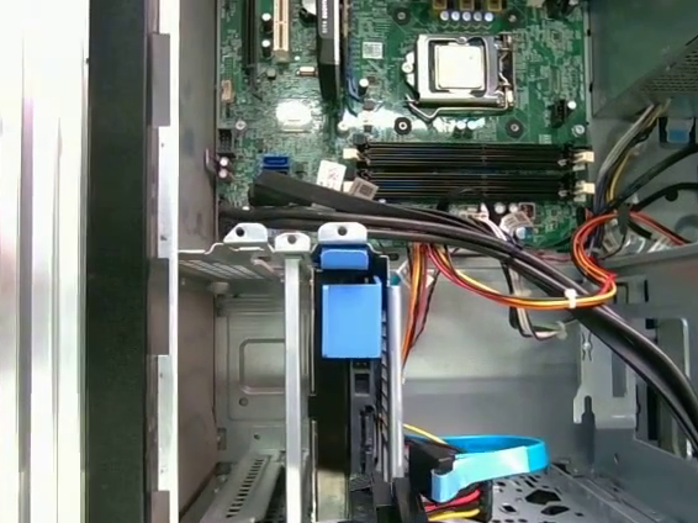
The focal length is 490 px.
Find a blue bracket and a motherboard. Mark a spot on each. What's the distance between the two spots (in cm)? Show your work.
Blue bracket: pixel (492, 455), depth ~ 16.4 cm
Motherboard: pixel (426, 102), depth ~ 31.7 cm
Gap across the image ~ 18.1 cm
Depth gap = 31.7 - 16.4 = 15.3 cm
Total distance = sqrt(gap across the image**2 + depth gap**2) = sqrt(18.1**2 + 15.3**2) = 23.7 cm
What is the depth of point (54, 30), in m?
0.329
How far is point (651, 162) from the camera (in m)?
0.334
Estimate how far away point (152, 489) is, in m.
0.156
